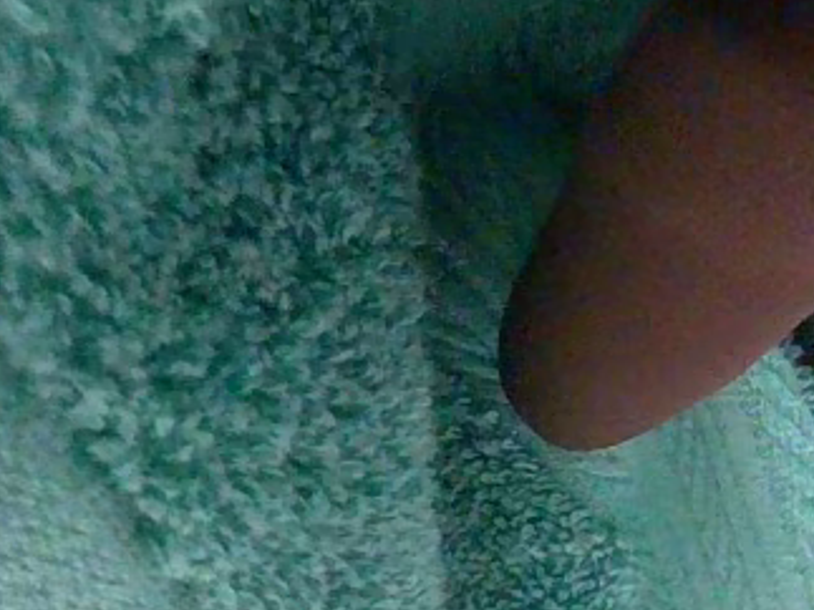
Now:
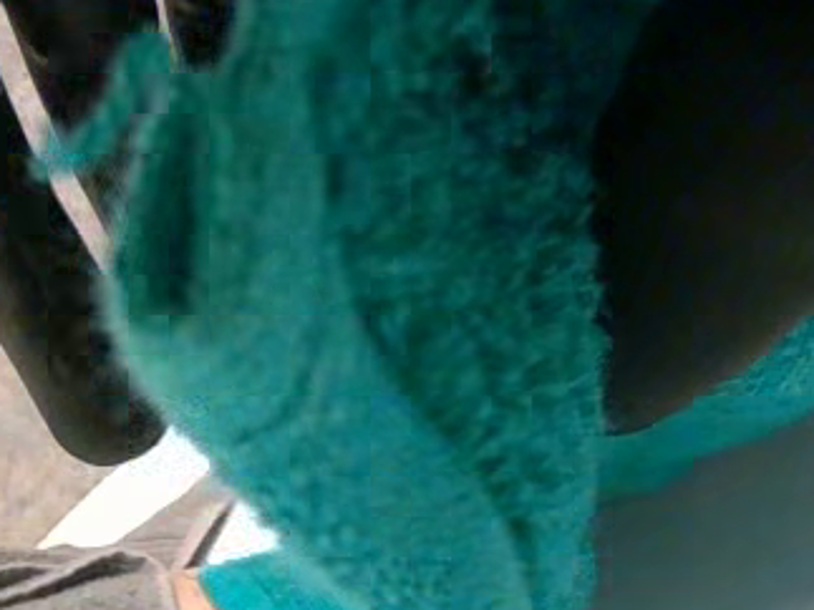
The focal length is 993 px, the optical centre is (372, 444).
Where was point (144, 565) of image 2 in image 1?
out of view
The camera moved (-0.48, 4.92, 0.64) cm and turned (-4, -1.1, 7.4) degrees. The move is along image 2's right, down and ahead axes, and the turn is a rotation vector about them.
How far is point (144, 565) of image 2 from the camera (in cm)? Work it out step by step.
In image 1: out of view, so can't triangulate
Depth ≈ 39.6 cm
